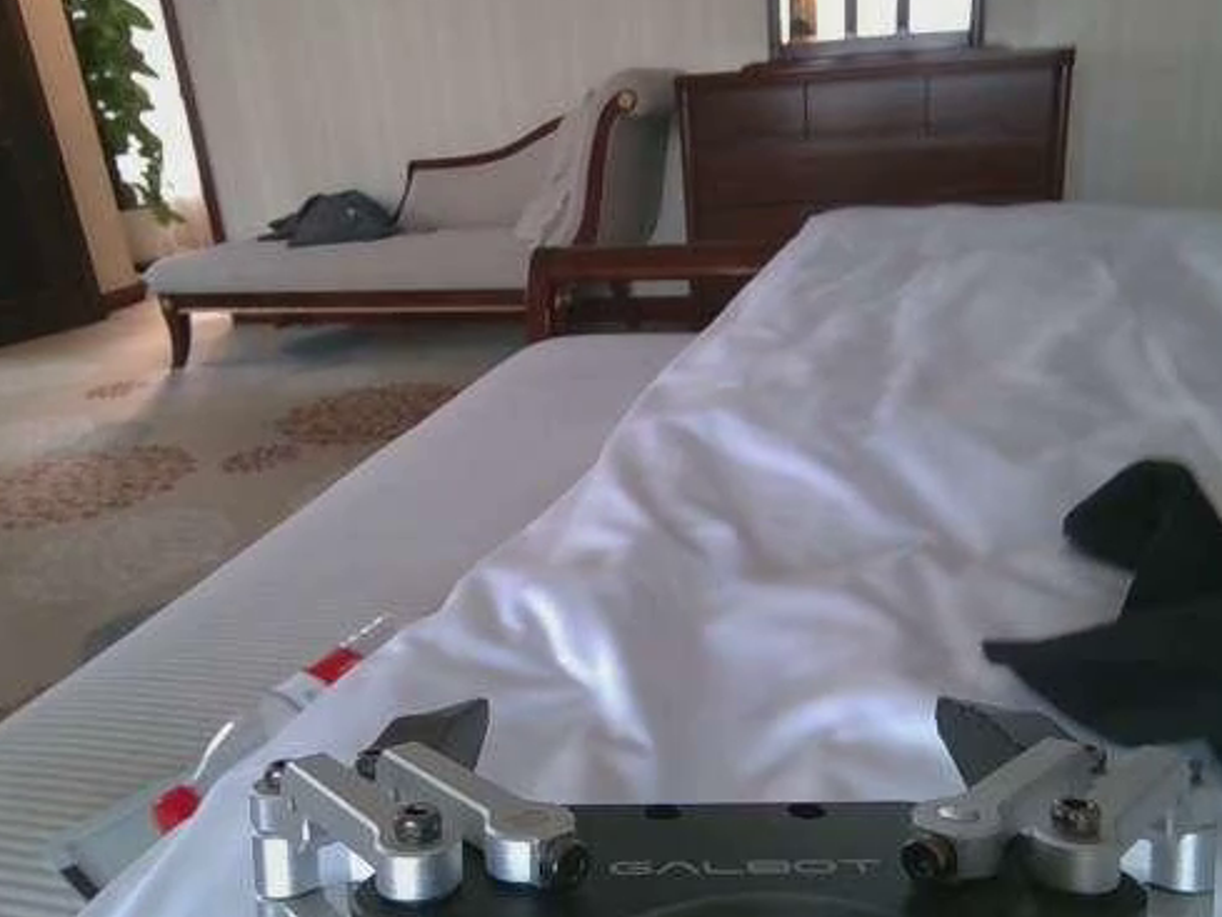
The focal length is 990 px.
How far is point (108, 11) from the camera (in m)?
4.662
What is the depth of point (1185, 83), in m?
3.103
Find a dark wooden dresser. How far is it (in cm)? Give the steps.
Pixel: (788, 141)
Edge pixels: (685, 158), (1066, 131)
Size in pixels = sqrt((1066 - 685)^2 + (158 - 131)^2) = 382 px
Physical size: about 113.3 cm
Depth = focal length * physical size / size in pixels = 990 * 113.3 / 382 = 293.6 cm
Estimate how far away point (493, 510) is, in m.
1.044
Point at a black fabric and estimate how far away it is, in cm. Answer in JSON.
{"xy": [348, 216], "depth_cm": 364.4}
